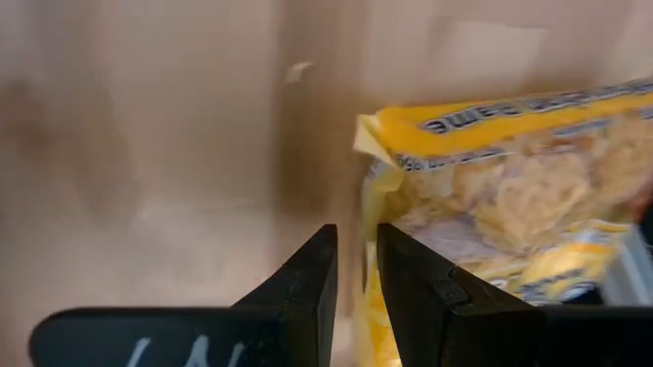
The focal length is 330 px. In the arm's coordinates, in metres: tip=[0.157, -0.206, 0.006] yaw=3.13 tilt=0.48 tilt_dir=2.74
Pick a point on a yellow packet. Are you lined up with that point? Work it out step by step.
Yellow packet: at (510, 184)
Spot straight below the gripper: (345, 227)
Error right in the picture: about 0.040 m
Error up in the picture: about 0.023 m
Picture right, in the arm's axes = (cos(yaw), sin(yaw)) = (cos(3.13), sin(3.13)) = (-1.000, 0.012)
Picture up, in the arm's axes = (-sin(yaw), cos(yaw)) = (-0.012, -1.000)
Move = error right * picture right + error up * picture up = 0.040 * (-1.000, 0.012) + 0.023 * (-0.012, -1.000) = (-0.040, -0.023) m
New position = tip + move = (0.157, -0.206) + (-0.040, -0.023) = (0.117, -0.229) m
Length of the move = sqrt((-0.040)^2 + (-0.023)^2) = 0.046 m
Lined up (within 0.02 m)? 0.046 >= 0.02, so no
